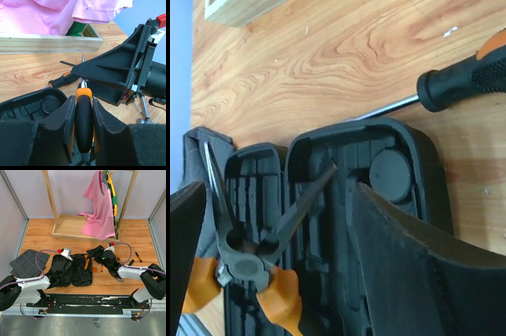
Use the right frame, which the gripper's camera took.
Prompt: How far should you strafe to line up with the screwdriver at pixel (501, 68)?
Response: right by 10.2 cm

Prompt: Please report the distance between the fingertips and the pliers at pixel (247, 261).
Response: 3.2 cm

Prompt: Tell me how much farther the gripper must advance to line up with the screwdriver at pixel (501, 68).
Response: 4.5 cm

